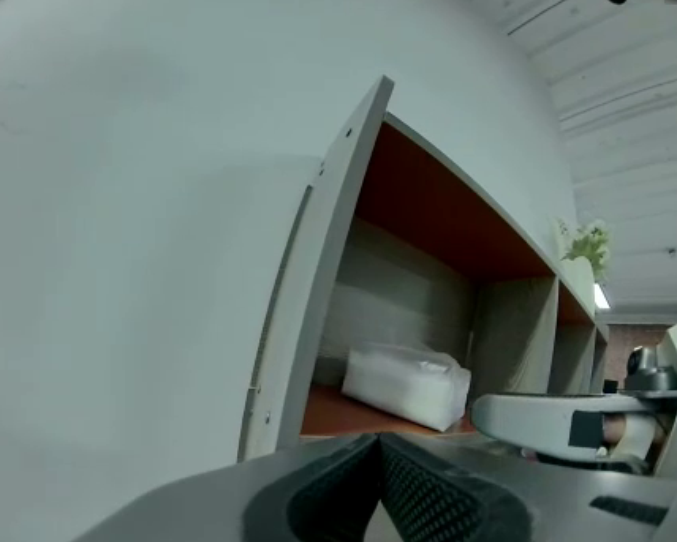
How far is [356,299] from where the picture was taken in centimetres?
27.1

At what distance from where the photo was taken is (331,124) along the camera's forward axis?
0.988 ft

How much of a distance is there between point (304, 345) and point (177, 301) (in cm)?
16.7

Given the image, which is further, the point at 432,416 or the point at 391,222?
the point at 391,222

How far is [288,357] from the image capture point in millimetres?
115

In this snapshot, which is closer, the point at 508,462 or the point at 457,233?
the point at 508,462

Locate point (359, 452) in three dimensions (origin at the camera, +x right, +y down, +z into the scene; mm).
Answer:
(7, 73, 78)

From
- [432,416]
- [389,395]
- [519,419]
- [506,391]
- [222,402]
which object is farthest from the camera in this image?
[506,391]

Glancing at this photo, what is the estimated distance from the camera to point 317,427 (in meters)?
0.12

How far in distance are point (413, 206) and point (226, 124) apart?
8.86 inches

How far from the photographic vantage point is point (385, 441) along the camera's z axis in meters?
0.09

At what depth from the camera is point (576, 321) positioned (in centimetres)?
36.0

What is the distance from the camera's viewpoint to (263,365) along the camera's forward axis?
0.654 feet

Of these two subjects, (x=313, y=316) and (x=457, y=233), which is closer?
(x=313, y=316)

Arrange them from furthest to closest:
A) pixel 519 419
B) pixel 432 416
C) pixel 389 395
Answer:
pixel 389 395
pixel 432 416
pixel 519 419

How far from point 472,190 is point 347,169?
0.12 m

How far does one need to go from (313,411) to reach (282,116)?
1.044 feet

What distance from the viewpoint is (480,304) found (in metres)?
0.35

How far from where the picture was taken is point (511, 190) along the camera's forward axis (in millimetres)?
468

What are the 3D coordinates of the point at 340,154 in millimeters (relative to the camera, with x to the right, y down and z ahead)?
(0, -87, 176)

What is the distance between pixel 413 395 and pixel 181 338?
21.3 cm

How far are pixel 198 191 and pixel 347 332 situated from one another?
21.5 cm

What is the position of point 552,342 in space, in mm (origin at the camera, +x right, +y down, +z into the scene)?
(274, 80, 224)
